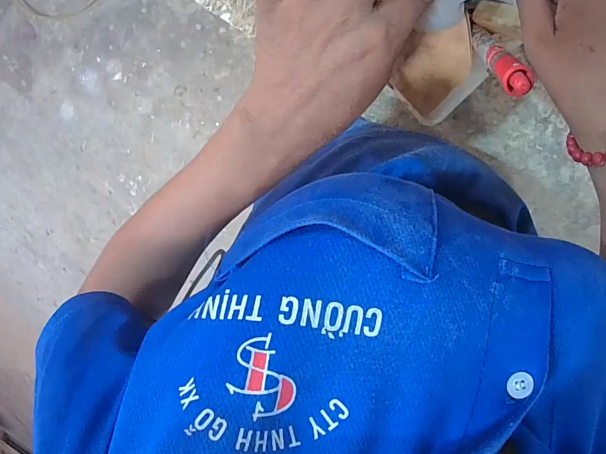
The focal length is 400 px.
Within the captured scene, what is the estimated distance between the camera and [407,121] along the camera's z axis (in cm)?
36.1

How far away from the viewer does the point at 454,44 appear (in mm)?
274

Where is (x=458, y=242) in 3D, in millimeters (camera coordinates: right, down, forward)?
(69, 7, 171)

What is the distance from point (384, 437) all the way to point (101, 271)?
0.758 ft

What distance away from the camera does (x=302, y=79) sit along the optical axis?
0.661 ft

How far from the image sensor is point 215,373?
143 millimetres

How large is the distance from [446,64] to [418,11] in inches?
4.16

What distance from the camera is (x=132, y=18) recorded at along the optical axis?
3.523 ft

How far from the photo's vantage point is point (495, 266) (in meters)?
0.168

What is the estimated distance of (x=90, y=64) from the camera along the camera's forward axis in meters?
1.152

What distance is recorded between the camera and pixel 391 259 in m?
0.160

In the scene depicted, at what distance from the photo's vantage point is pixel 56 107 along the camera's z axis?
1227mm

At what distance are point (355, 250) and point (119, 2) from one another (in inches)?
51.23

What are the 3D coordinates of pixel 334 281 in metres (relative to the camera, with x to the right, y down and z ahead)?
(0.012, 0.022, 0.158)

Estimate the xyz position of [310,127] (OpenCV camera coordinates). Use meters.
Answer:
(0.004, -0.055, 0.219)

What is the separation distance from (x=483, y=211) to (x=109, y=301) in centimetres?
26.7

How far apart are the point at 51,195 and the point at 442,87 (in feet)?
5.264
